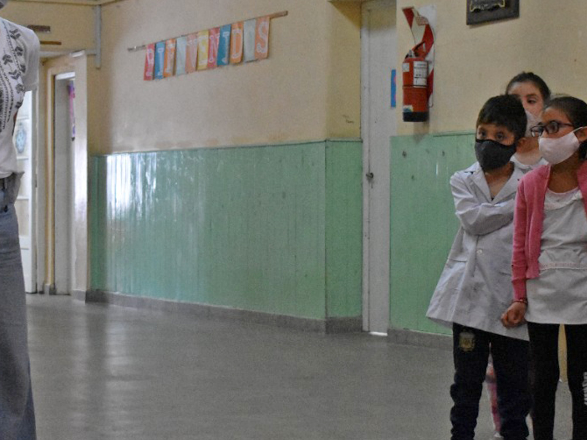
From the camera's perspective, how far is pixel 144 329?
27.7 ft

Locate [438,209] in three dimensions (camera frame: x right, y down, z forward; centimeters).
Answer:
(81, -6, 723)

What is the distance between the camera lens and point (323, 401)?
516cm

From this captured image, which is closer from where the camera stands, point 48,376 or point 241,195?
point 48,376

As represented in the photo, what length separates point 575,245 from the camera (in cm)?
349

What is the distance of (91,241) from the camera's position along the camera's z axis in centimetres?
1112

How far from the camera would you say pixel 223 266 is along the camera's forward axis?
926 centimetres

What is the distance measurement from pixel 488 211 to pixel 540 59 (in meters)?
2.91

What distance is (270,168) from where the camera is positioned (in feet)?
28.7

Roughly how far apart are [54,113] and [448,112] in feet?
17.8

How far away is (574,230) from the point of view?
3490 millimetres

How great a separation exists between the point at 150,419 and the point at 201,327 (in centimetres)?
383

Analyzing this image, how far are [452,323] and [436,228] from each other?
11.5ft

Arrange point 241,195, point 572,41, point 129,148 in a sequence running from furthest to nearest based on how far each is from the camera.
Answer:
point 129,148, point 241,195, point 572,41

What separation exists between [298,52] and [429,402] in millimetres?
3823

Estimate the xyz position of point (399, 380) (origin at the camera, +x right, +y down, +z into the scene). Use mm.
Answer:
(476, 721, 5794)

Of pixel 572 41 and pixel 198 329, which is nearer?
pixel 572 41

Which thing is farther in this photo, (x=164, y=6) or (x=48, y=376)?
(x=164, y=6)

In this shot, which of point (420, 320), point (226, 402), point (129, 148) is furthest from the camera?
point (129, 148)

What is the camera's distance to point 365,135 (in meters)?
8.17

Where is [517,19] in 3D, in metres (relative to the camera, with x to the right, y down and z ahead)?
(1.15, -1.03, 6.61)

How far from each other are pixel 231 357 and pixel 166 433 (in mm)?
2341

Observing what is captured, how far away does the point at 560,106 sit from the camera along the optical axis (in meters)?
3.48
